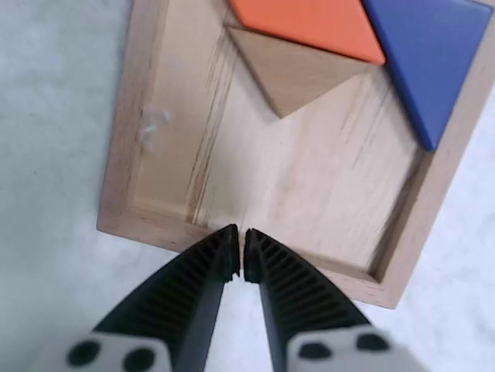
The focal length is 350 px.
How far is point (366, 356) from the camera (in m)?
0.071
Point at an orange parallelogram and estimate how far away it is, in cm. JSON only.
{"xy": [302, 18], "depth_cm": 12.0}
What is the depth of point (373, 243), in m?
0.148
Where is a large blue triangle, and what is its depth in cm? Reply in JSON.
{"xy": [434, 55], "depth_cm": 12.1}
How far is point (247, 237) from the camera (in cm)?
12.9
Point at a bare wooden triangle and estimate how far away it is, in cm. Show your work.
Location: (294, 73)
Endpoints: (282, 117), (302, 46)
Apparent span = √((302 - 282)² + (117 - 46)²) = 74 px
True span ≈ 2.6 cm
Depth = focal length × true span / apparent span = 350 × 2.6 / 74 = 12.3 cm
